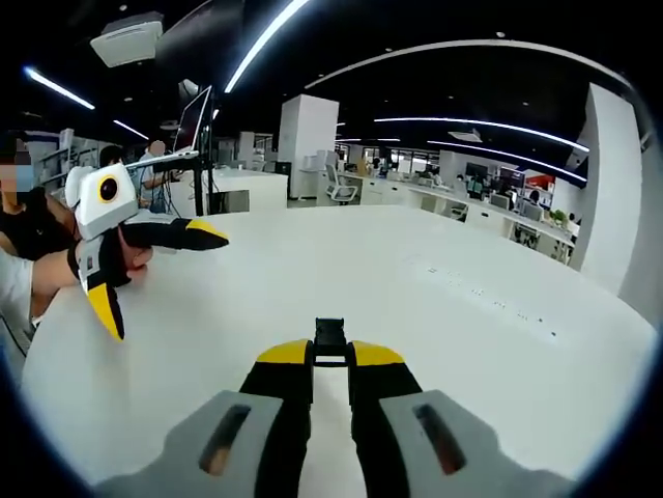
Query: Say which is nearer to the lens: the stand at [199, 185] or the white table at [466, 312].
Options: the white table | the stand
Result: the white table
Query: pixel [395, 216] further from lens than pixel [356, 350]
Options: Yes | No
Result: Yes
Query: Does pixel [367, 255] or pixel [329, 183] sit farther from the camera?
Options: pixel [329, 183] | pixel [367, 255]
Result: pixel [329, 183]
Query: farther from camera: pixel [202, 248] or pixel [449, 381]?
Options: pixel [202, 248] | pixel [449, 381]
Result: pixel [202, 248]
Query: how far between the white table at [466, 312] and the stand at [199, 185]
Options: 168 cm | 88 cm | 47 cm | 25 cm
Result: 88 cm
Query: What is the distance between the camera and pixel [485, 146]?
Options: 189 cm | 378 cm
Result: 378 cm
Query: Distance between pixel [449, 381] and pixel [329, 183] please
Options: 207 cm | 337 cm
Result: 337 cm
